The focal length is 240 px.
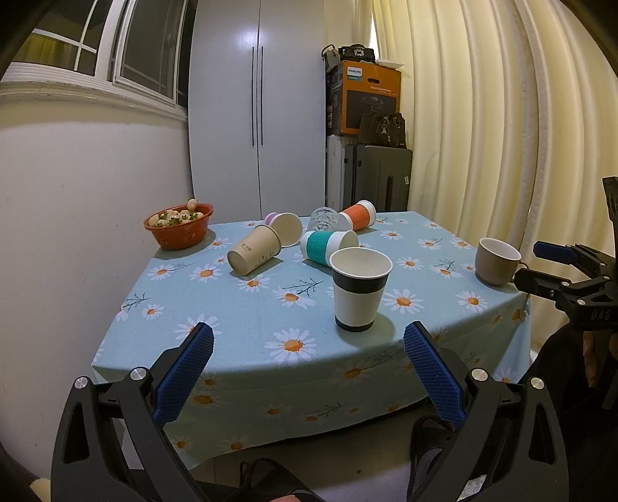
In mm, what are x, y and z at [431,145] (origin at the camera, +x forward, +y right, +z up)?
(1159, 714, 667)

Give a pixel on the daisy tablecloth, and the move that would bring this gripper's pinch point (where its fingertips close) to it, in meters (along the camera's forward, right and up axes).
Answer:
(247, 309), offset (0.206, -0.091, -0.039)

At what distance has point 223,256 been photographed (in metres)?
0.482

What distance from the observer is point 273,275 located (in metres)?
0.418

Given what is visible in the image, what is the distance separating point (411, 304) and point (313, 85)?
1.720 meters

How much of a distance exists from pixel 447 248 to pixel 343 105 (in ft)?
4.039

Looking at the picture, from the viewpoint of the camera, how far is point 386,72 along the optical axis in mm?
1179

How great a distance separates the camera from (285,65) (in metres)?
1.297

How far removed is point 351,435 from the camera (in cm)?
49.7

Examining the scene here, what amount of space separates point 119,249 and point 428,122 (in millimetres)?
1643

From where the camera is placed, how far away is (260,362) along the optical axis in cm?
25.1

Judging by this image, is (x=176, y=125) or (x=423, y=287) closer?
(x=423, y=287)

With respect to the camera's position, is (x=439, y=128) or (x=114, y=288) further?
(x=439, y=128)

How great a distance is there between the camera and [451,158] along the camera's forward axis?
40.40 inches

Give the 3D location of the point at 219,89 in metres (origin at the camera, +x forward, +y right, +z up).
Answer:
(1.282, -0.639, 1.196)

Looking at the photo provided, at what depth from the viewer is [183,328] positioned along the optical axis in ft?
0.956

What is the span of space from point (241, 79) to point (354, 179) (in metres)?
1.095

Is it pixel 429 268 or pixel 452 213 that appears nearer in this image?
pixel 429 268
